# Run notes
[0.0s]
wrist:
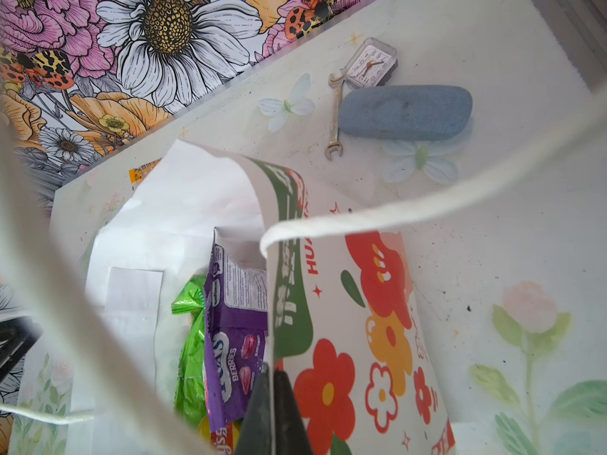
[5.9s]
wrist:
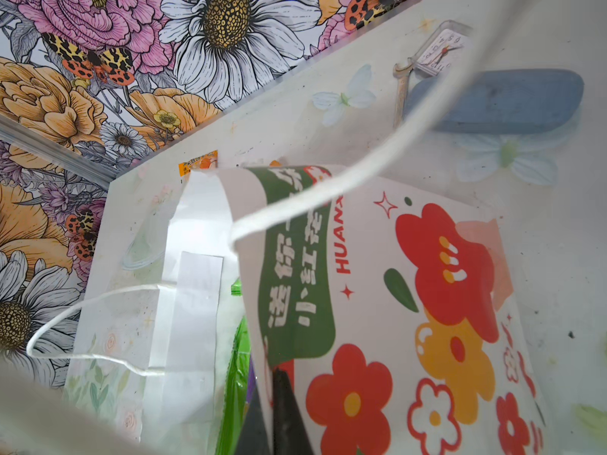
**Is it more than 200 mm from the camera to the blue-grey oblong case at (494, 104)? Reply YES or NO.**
YES.

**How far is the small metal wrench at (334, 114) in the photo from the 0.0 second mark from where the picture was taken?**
426 mm, roughly.

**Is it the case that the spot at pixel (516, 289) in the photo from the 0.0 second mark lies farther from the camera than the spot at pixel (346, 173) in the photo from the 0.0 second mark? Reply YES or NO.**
NO.

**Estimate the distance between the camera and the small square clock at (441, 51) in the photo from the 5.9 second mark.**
375 mm, roughly.

